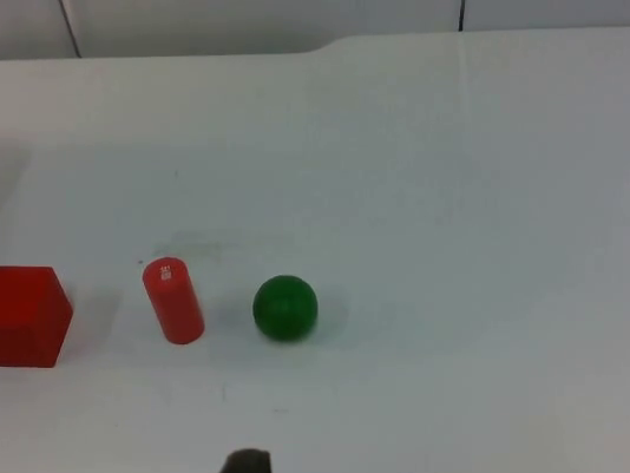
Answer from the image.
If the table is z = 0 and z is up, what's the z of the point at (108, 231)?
0.0 inches

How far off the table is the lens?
15.2 inches

